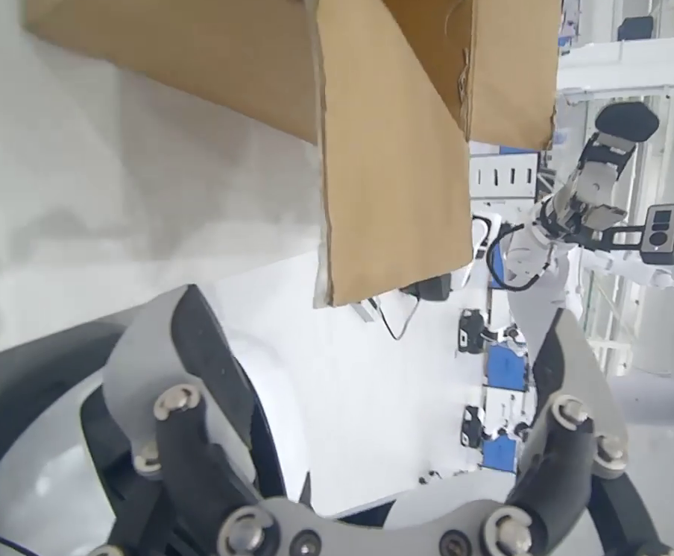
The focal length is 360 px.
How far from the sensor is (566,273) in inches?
19.14

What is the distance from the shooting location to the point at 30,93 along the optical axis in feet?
0.610

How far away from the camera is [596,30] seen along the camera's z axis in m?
5.479

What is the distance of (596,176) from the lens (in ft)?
1.186

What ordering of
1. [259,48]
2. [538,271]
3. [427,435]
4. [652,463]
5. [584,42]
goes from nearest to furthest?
1. [259,48]
2. [652,463]
3. [538,271]
4. [427,435]
5. [584,42]

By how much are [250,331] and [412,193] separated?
3.560 ft

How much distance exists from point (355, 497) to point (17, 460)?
1997 millimetres

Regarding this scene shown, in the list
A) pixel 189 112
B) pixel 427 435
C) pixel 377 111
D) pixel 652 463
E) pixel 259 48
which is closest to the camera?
pixel 377 111

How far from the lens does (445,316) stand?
3.759m

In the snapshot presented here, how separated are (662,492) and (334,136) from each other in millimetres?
451

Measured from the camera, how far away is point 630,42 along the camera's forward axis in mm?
4980

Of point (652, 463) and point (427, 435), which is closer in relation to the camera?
point (652, 463)

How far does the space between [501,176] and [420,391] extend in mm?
1987

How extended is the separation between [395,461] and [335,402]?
122.4cm

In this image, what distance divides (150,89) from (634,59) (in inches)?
296.92

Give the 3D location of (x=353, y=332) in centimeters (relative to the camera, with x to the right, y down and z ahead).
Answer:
(9.3, 28.6, 188.0)

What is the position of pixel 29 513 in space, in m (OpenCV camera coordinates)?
(-0.374, 0.283, 0.433)

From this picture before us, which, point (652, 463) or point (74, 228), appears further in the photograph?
point (652, 463)

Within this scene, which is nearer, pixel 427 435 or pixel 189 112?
pixel 189 112

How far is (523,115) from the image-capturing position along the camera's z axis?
366mm

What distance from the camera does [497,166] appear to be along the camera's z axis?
2868 millimetres

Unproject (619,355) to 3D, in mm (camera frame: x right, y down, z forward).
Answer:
(5586, 1536, 6265)

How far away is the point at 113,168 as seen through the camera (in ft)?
0.733
